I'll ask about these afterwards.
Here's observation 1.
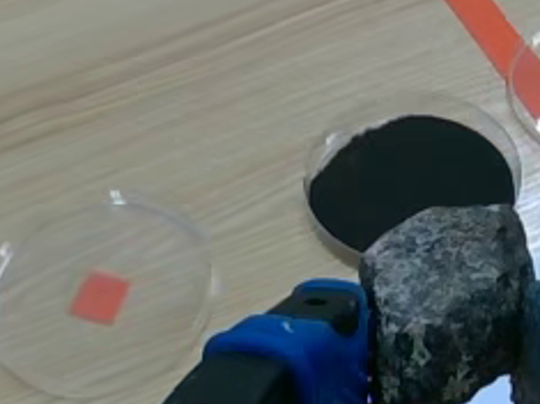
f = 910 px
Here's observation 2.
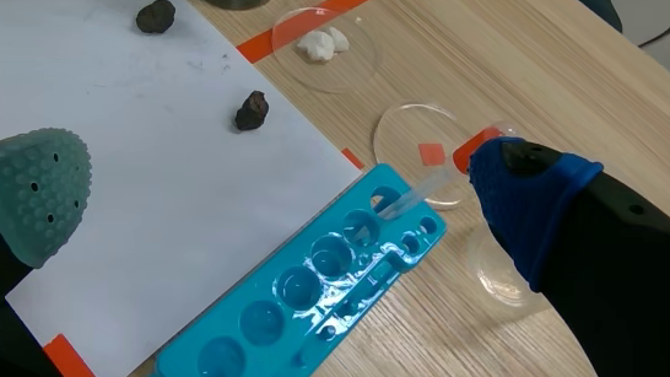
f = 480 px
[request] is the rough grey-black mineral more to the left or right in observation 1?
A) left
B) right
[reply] B
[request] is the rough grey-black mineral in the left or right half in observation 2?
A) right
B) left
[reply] B
